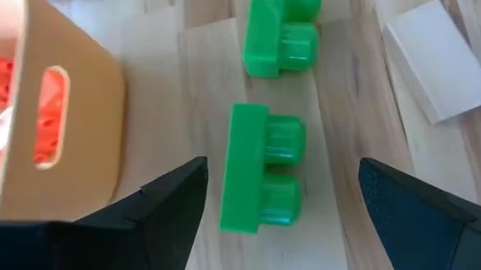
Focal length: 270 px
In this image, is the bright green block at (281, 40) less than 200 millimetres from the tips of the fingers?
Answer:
yes
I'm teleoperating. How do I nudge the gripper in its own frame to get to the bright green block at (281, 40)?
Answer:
1 millimetre left / 49 millimetres up / 54 millimetres forward
